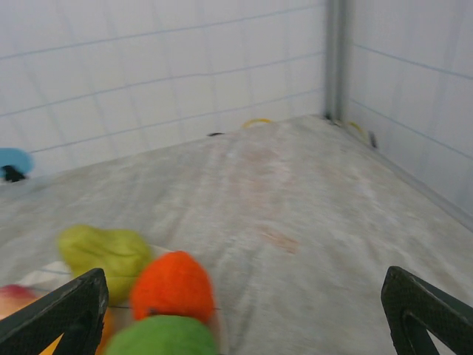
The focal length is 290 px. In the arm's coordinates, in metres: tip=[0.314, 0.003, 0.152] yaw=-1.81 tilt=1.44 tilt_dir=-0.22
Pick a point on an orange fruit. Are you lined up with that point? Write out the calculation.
Orange fruit: pixel (174, 285)
Where the gripper would land if lowered straight down: below the image
Gap right in the image ≈ -0.064 m
Gap up in the image ≈ 0.068 m
Image right, in the arm's axes = (cos(yaw), sin(yaw)) = (cos(-1.81), sin(-1.81)) = (-0.237, -0.972)
Image up, in the arm's axes = (-sin(yaw), cos(yaw)) = (0.972, -0.237)
Move = gap right × image right + gap up × image up = -0.064 × (-0.237, -0.972) + 0.068 × (0.972, -0.237) = (0.081, 0.046) m
New position = tip + move = (0.314, 0.003) + (0.081, 0.046) = (0.395, 0.049) m
Length of the move = √(0.081² + 0.046²) = 0.093 m
Lined up (within 0.02 m)? 0.093 ≥ 0.02, so no
